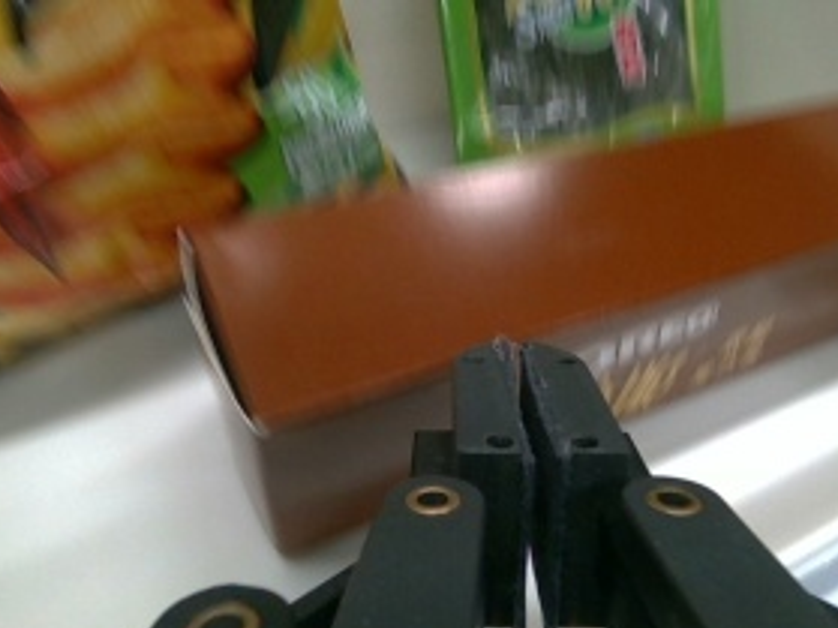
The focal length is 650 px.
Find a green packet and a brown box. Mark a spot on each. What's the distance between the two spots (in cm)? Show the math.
Green packet: at (575, 70), depth ≈ 20.5 cm
Brown box: at (689, 253), depth ≈ 13.4 cm
Offset across the image ≈ 7.0 cm
Depth offset = 20.5 - 13.4 = 7.1 cm
Straight-line distance = √(offset across the image² + depth offset²) = √(7.0² + 7.1²) = 10.0 cm
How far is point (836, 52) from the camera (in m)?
0.199
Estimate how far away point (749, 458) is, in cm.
16.8
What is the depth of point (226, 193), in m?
0.147
